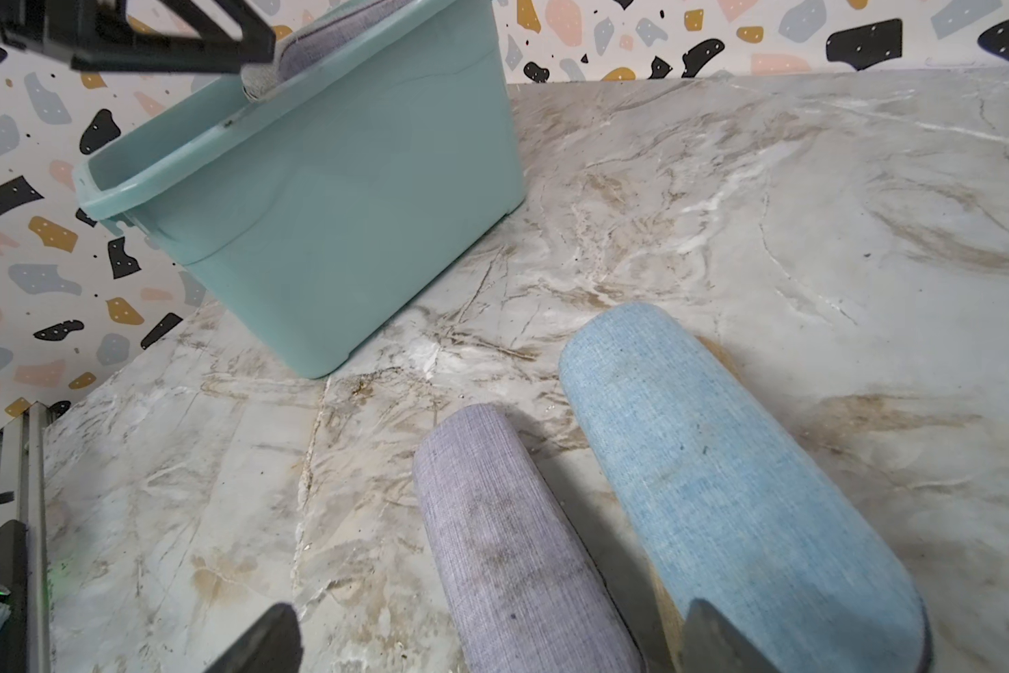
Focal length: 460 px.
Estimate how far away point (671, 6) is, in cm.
49.7
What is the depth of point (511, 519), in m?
0.199
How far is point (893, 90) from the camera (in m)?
0.356
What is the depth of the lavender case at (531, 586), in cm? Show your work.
Actual size ≈ 5.9 cm
Endpoints: (455, 625), (591, 557)
Size in pixels = √((591 - 455)² + (625 - 557)²) = 152 px
Distance from the camera = focal length × actual size / size in pixels = 460 × 5.9 / 152 = 17.9 cm
